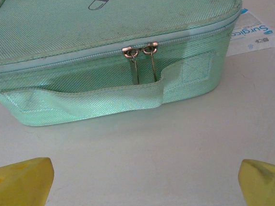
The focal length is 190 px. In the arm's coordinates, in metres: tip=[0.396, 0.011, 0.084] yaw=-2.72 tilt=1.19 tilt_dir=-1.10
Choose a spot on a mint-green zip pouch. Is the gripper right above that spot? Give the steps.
Mint-green zip pouch: at (111, 48)
Where the gripper would land: (156, 202)
Error right in the image ≈ -0.024 m
Error up in the image ≈ 0.085 m
Image right, in the arm's axes = (cos(yaw), sin(yaw)) = (cos(-2.72), sin(-2.72)) = (-0.912, -0.409)
Image up, in the arm's axes = (-sin(yaw), cos(yaw)) = (0.409, -0.912)
Move = error right * image right + error up * image up = -0.024 * (-0.912, -0.409) + 0.085 * (0.409, -0.912) = (0.057, -0.068) m
Goal = tip + move = (0.396, 0.011) + (0.057, -0.068) = (0.453, -0.057) m
Distance to move = sqrt(0.057^2 + (-0.068)^2) = 0.089 m
Lined up (within 0.02 m)? 0.089 >= 0.02, so no
